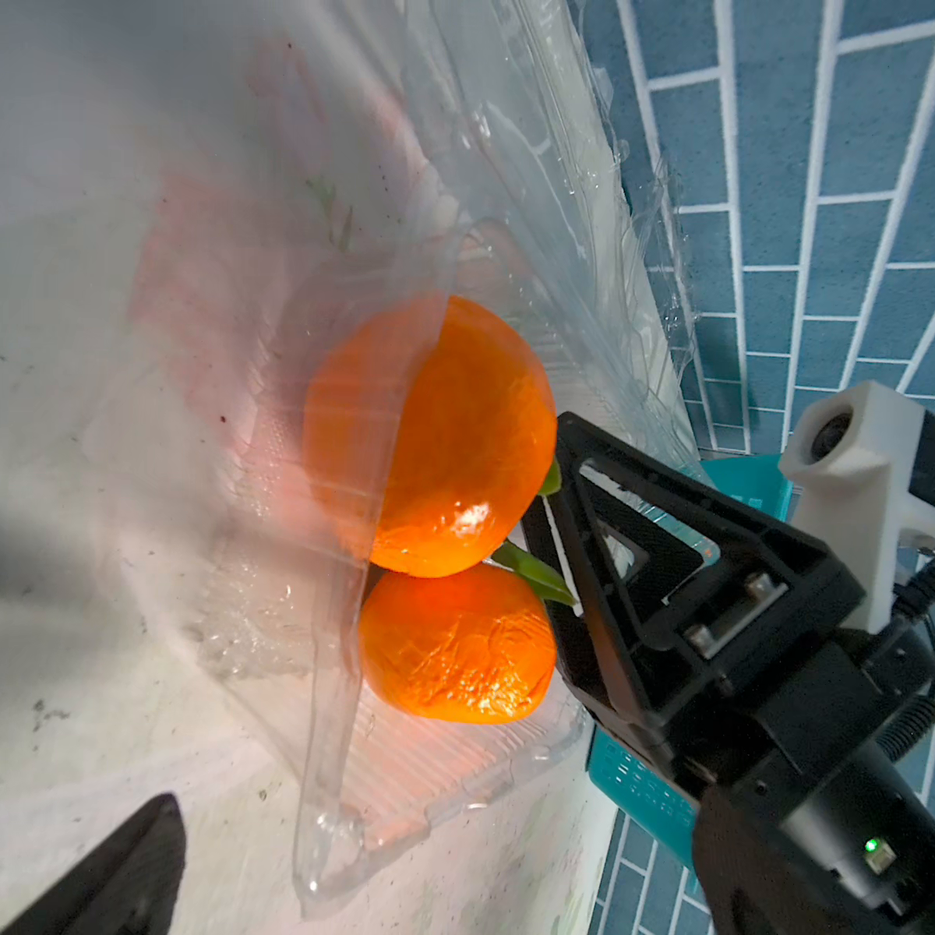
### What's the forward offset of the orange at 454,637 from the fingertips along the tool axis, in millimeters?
44 mm

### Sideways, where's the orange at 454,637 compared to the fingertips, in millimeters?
Right: 3 mm

